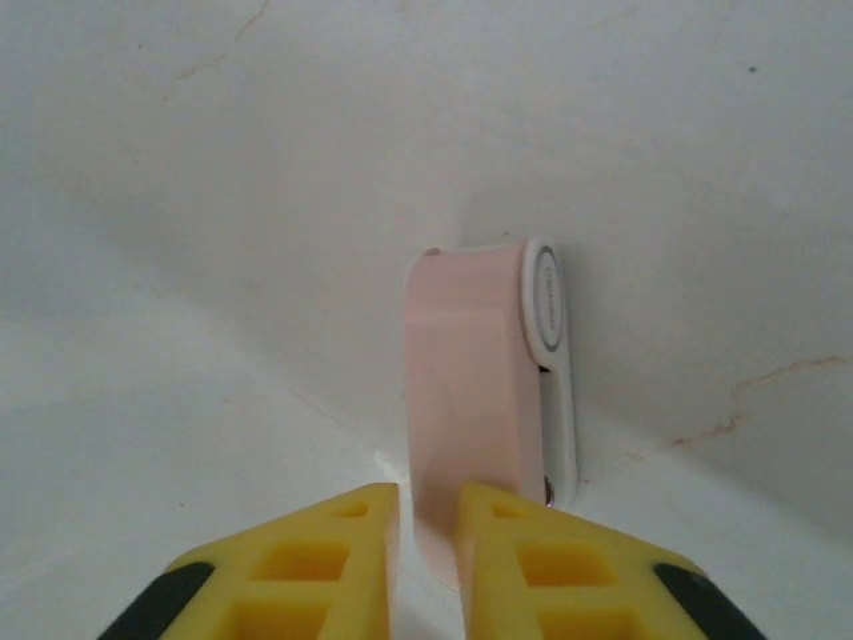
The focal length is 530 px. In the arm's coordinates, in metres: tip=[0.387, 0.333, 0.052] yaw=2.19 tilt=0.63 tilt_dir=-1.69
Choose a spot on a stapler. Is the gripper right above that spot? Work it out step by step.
Stapler: at (467, 387)
Where the gripper would land: (433, 505)
Error right in the image ≈ 0.006 m
Error up in the image ≈ 0.022 m
Image right, in the arm's axes = (cos(yaw), sin(yaw)) = (cos(2.19), sin(2.19)) = (-0.580, 0.814)
Image up, in the arm's axes = (-sin(yaw), cos(yaw)) = (-0.814, -0.580)
Move = error right × image right + error up × image up = 0.006 × (-0.580, 0.814) + 0.022 × (-0.814, -0.580) = (-0.021, -0.008) m
New position = tip + move = (0.387, 0.333) + (-0.021, -0.008) = (0.366, 0.325) m
Distance to move = √((-0.021)² + (-0.008)²) = 0.022 m
Lined up (within 0.02 m)? 0.022 ≥ 0.02, so no
